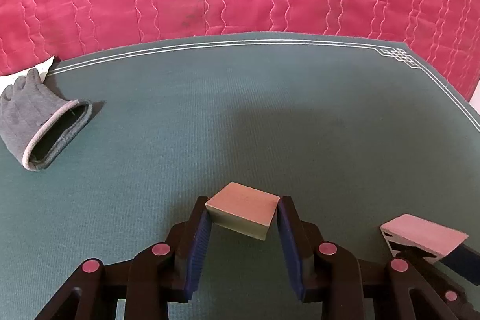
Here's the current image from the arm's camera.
Q: Does the flat rectangular block at column 241, row 209 have a width above 6 cm? Write 1 for yes and 0 for no.
A: 0
Q: If the robot picked up the flat rectangular block at column 241, row 209, which horizontal direction would it need to carry it to reach the grey glove?
A: left
Q: From the grey glove, which vertical direction in the image leads to the flat rectangular block at column 241, row 209? Say up or down.
A: down
Q: Taking the flat rectangular block at column 241, row 209 as the reference, is the grey glove closer or farther from the camera's point of view?
A: farther
